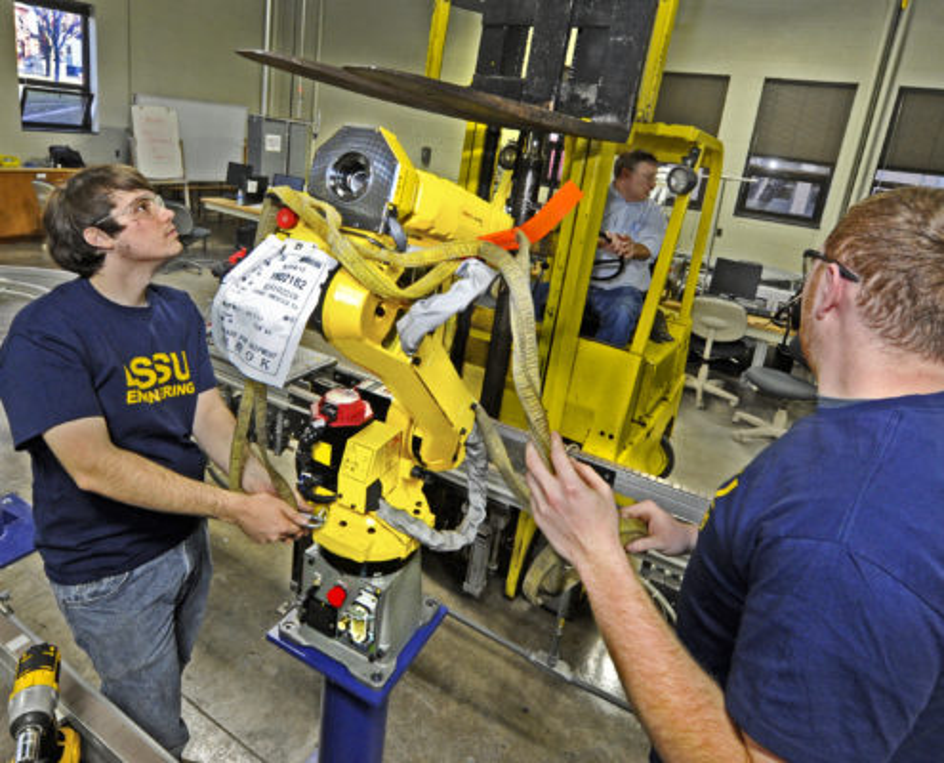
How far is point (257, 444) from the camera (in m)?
1.461
